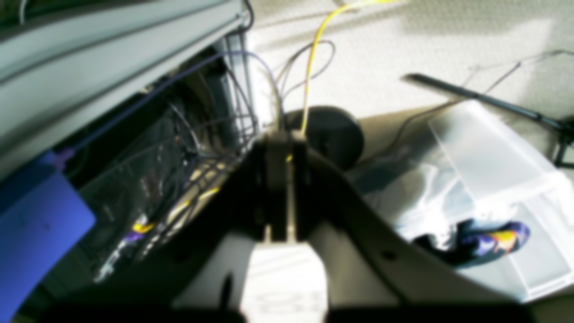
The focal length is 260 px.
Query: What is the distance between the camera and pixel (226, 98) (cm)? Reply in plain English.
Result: Roughly 62 centimeters.
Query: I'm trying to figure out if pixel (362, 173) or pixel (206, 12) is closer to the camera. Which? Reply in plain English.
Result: The closer one is pixel (206, 12).
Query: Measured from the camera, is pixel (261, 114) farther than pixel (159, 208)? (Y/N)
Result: Y
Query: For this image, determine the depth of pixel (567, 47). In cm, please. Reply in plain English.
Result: Roughly 55 centimeters from the viewpoint.
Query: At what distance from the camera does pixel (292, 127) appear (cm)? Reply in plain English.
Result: About 72 centimeters from the camera.
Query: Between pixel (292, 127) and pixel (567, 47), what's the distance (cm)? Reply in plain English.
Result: 64 centimeters
